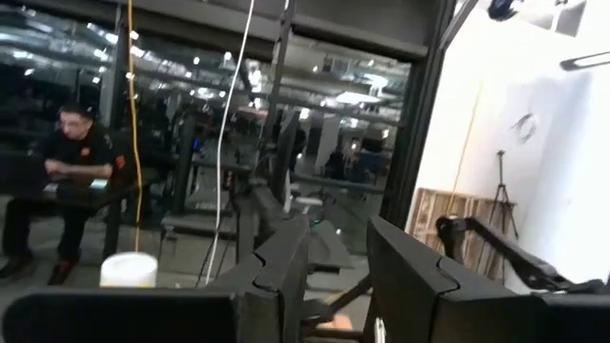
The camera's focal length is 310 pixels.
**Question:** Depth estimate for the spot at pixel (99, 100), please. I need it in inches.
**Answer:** 124.5 in.

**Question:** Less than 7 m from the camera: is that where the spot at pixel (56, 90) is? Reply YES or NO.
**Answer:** YES.

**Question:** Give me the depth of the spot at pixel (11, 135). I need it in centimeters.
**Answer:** 304.0 cm.

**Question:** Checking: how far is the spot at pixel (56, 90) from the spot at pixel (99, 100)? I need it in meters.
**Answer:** 0.406 m.

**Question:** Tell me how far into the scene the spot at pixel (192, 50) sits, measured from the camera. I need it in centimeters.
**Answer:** 324.5 cm.

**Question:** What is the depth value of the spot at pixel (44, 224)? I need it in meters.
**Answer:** 2.960 m.

